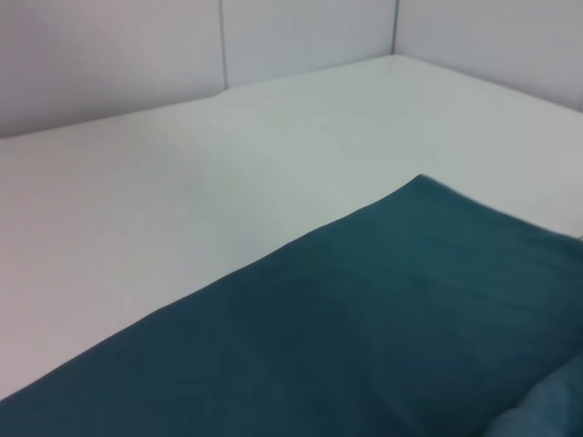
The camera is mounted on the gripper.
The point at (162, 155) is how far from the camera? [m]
0.701
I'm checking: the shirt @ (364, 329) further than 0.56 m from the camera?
No
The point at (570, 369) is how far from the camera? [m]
0.393
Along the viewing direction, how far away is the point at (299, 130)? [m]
0.769
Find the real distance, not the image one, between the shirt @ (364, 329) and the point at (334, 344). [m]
0.030
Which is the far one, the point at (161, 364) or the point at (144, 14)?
point at (144, 14)
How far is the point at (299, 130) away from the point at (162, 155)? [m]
0.191
